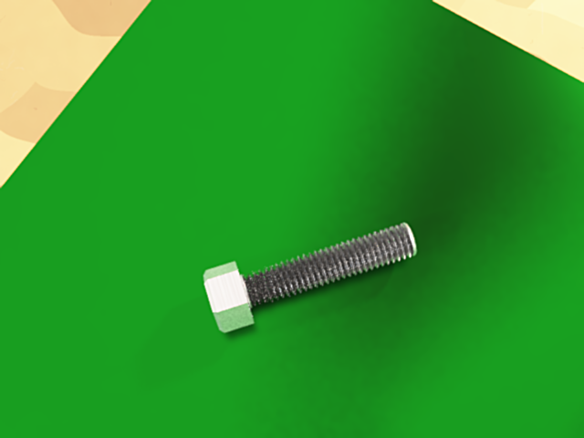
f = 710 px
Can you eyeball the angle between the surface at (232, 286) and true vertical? 90 degrees
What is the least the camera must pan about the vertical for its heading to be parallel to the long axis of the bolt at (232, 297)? 72 degrees
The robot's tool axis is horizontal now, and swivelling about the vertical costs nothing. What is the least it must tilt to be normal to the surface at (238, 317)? 30 degrees
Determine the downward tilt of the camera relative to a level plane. 73 degrees
